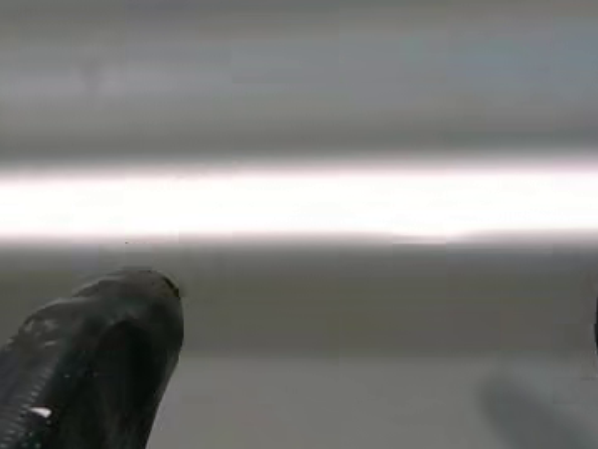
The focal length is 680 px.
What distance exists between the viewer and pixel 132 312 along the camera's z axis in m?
0.083

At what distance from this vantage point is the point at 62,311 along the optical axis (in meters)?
0.077

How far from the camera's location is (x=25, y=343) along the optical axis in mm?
71

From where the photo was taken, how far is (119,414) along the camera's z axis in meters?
0.078
